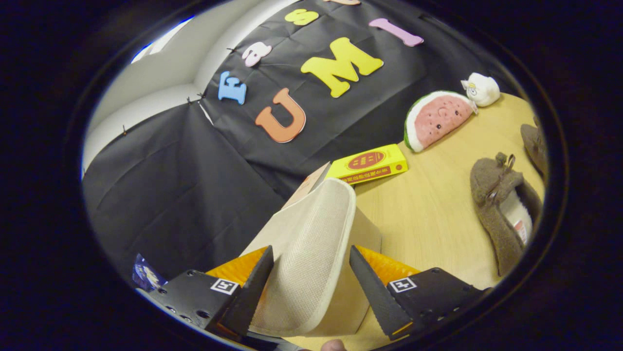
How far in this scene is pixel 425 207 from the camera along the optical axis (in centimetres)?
24.1

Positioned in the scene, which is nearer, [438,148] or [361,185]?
[438,148]

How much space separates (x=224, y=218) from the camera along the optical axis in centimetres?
81.7

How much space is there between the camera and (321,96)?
0.725 m

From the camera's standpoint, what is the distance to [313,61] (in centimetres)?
61.3

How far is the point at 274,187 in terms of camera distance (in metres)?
1.139

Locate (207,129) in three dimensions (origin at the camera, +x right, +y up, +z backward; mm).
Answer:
(-844, 427, -946)

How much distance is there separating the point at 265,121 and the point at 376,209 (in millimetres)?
890

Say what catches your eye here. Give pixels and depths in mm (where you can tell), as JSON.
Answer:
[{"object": "lid", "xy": [311, 243]}, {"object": "table", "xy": [428, 214], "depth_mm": 220}, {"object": "storage box", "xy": [362, 229]}]

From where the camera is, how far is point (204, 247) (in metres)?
0.662

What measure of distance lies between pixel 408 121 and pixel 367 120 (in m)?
0.318

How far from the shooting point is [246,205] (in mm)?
937

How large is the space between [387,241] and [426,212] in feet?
0.312

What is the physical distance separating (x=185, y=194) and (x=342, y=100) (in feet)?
3.597

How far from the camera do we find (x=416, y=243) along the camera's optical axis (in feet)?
0.615

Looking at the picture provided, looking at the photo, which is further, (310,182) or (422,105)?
(310,182)

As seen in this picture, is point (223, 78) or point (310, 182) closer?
point (310, 182)

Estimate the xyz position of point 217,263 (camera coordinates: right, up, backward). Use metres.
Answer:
(-0.600, -0.599, -0.667)
